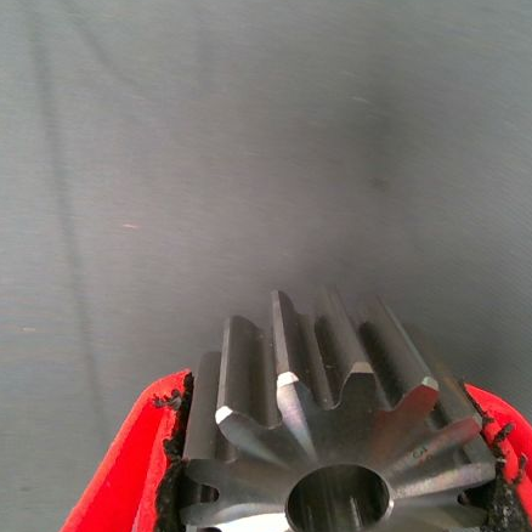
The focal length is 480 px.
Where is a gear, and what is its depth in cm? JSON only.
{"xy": [334, 451], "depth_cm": 7.0}
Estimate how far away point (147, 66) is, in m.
0.122
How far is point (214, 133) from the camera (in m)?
0.125
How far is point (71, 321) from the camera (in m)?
0.143
